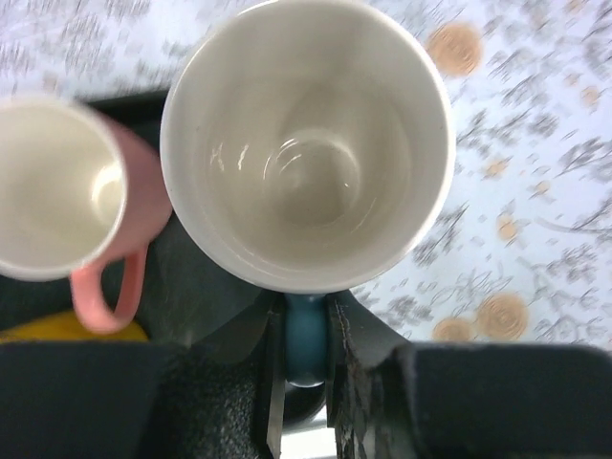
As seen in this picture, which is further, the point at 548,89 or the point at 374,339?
the point at 548,89

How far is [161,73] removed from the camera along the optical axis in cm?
26.5

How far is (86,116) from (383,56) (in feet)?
0.44

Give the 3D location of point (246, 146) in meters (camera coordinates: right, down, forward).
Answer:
(-0.023, -0.032, 0.137)

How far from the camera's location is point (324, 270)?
0.11 m

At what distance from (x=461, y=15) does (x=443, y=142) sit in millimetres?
228

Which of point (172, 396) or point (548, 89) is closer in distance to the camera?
point (172, 396)

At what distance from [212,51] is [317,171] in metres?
0.06

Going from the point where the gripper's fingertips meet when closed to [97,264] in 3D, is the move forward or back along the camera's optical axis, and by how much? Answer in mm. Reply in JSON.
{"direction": "forward", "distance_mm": 30}

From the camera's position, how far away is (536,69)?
273 mm

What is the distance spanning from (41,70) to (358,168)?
0.840 ft

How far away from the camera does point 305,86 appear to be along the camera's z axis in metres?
0.13

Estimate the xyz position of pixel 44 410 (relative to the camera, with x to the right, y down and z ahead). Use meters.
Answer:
(-0.022, 0.015, 0.030)

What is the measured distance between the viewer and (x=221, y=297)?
10.74 inches

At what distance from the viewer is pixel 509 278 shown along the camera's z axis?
0.28 metres

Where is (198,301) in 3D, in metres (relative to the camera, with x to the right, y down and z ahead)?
(-0.081, 0.049, 0.273)

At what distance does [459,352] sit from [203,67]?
0.10 meters

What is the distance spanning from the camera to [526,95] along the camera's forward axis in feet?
0.90

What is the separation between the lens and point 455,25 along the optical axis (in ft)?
0.88

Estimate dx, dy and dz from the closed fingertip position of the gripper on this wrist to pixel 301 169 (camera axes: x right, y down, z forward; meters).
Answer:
(-0.002, -0.045, 0.003)

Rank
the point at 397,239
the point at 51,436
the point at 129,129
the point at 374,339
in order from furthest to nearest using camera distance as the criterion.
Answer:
the point at 129,129
the point at 397,239
the point at 374,339
the point at 51,436

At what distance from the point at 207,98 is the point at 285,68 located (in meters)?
0.03

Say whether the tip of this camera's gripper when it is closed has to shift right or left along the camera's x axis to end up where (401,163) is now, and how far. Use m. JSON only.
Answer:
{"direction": "right", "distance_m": 0.030}

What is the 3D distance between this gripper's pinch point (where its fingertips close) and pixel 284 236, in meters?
0.02

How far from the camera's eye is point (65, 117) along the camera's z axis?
0.17 metres

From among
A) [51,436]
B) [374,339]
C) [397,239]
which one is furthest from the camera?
[397,239]

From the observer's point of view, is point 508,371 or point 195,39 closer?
point 508,371
